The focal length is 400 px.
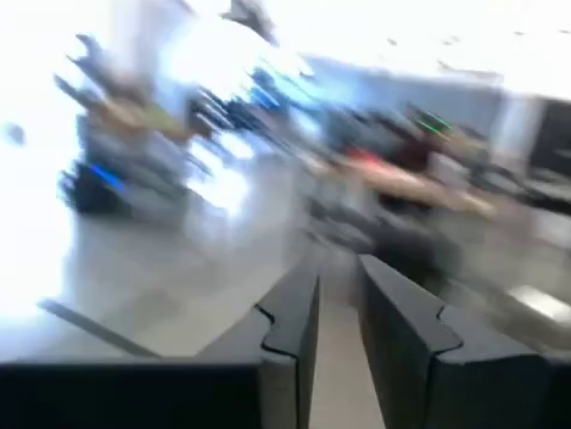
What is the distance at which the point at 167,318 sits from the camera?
214.0 centimetres

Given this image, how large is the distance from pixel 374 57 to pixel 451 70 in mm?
685

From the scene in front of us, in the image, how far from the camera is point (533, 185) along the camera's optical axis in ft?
9.404

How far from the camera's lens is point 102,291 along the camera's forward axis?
2275mm

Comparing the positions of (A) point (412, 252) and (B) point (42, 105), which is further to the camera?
(B) point (42, 105)

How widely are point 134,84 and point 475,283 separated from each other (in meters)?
3.610

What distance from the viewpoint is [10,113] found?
4100 millimetres

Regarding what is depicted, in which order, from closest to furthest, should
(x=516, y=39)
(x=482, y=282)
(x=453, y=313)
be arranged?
(x=453, y=313) < (x=482, y=282) < (x=516, y=39)

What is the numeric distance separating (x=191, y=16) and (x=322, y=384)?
3640 mm

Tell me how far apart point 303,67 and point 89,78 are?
211.8cm

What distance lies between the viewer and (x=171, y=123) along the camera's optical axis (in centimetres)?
408.4

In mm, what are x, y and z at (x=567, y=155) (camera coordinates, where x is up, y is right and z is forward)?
(430, 2062, 2761)

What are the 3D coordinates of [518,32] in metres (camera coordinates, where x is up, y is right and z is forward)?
(1.501, 1.919, 3.128)

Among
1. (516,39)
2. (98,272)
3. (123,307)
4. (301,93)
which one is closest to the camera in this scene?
(123,307)

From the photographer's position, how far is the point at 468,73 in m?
3.297

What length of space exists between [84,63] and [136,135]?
2.950 ft

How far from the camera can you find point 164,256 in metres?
2.746

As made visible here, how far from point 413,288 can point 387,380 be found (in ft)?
0.063

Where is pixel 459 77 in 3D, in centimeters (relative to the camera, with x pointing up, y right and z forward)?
(118.3, 150.5, 332.2)

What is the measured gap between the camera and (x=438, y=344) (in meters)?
0.060

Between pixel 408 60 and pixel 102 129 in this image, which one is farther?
pixel 102 129

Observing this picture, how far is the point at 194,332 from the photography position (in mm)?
2076

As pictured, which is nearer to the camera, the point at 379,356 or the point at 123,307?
the point at 379,356
